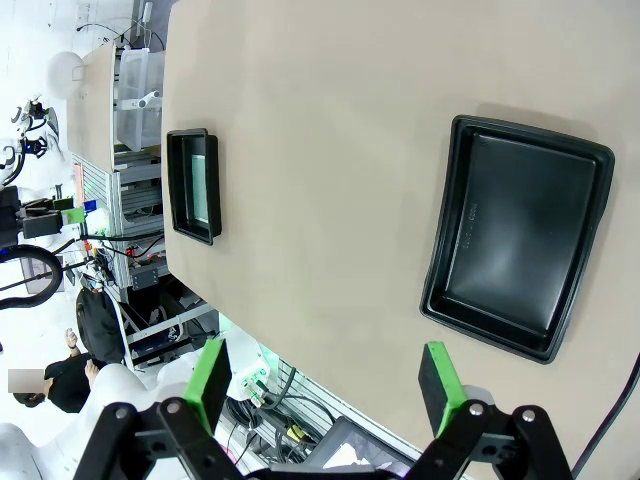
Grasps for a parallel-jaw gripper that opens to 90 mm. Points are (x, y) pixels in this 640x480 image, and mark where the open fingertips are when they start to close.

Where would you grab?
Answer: [[562, 253], [596, 265]]

